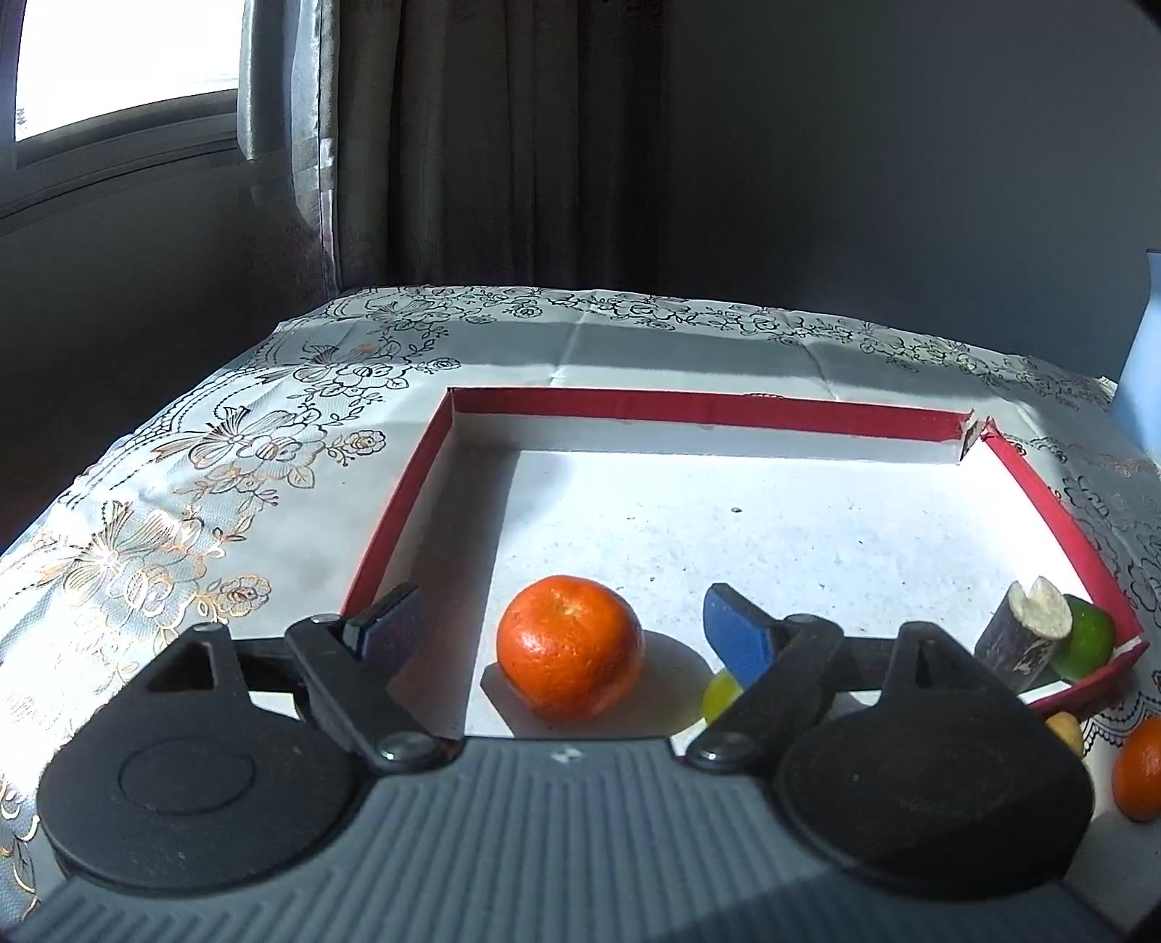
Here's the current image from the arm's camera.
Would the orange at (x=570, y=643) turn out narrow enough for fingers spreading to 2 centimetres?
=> no
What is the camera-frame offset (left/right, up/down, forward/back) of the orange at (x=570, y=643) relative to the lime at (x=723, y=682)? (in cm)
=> left: 4.0 centimetres, up: 0.9 centimetres, forward: 1.2 centimetres
